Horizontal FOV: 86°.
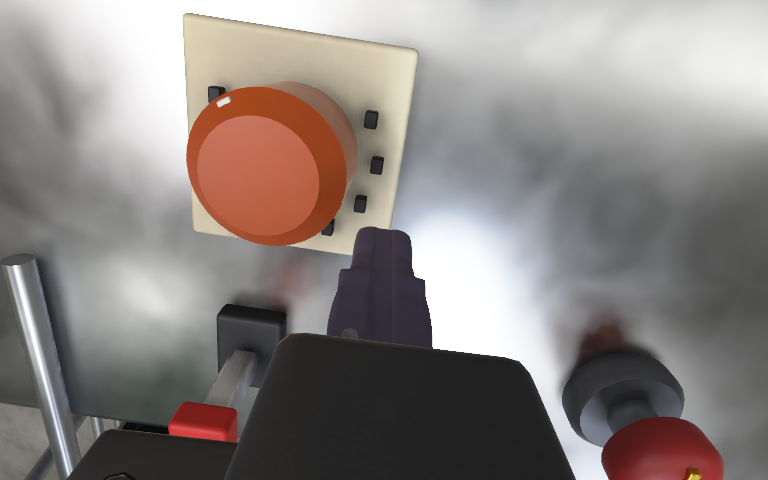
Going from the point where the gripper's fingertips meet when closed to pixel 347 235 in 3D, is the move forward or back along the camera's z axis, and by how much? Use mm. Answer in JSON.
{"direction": "forward", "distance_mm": 56}

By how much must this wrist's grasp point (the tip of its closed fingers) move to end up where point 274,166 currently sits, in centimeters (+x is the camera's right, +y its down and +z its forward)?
(-4.1, -3.1, -1.3)

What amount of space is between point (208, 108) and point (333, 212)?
2.44 inches

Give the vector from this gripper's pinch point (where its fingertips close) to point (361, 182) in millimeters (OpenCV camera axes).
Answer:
(-11, -33, 44)

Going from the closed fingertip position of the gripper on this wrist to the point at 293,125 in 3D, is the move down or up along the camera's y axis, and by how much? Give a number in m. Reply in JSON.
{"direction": "up", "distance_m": 0.045}

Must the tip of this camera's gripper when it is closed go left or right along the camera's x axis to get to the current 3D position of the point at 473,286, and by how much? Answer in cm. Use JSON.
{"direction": "right", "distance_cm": 5.4}

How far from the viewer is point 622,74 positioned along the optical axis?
193 mm

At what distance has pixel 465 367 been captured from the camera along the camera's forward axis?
4.8 cm

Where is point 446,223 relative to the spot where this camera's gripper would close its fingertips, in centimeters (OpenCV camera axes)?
(3.6, -1.2, 5.9)

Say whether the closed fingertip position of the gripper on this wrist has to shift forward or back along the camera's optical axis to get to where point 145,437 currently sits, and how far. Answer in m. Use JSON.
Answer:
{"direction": "back", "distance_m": 0.111}

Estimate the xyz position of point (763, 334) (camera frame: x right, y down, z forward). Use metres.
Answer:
(0.228, 0.057, 0.246)

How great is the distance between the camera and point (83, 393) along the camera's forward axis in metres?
0.295

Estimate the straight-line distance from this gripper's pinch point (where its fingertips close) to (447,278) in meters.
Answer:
0.085

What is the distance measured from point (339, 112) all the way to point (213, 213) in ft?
0.234

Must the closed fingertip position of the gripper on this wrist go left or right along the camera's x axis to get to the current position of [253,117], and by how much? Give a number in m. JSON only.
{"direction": "left", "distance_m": 0.047}

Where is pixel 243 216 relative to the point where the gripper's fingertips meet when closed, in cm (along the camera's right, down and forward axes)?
(-5.6, -1.2, -0.4)

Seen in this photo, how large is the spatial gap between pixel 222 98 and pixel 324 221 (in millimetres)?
61

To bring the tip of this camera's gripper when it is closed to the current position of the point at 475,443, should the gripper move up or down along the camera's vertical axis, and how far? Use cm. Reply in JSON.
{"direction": "down", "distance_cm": 1.6}

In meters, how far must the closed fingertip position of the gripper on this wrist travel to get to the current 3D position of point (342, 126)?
0.056

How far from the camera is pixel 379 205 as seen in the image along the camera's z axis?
21.7 centimetres
